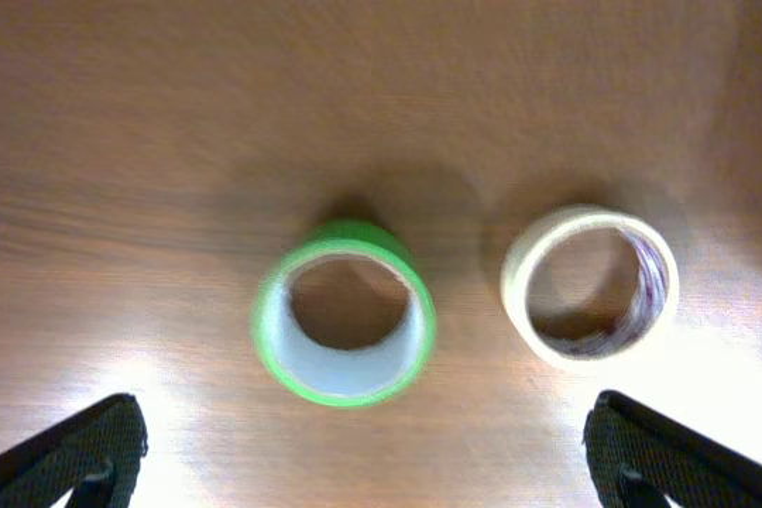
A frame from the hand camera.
(1) In this picture, the white roll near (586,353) is left of the gripper or right?
Solution: right
(2) Depth estimate for the white roll, please.
Solution: around 266 mm
